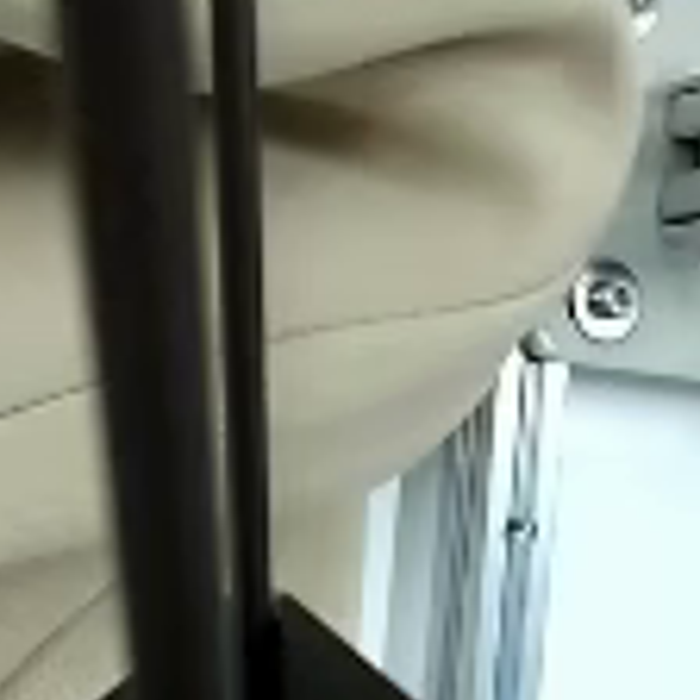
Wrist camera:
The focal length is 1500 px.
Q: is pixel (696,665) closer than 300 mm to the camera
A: nope
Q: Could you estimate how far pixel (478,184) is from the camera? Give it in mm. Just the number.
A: 243
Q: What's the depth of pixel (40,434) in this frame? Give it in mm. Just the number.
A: 229
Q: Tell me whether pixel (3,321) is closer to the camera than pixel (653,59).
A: yep
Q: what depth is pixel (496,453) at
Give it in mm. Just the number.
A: 352
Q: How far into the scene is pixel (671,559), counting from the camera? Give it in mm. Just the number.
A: 382
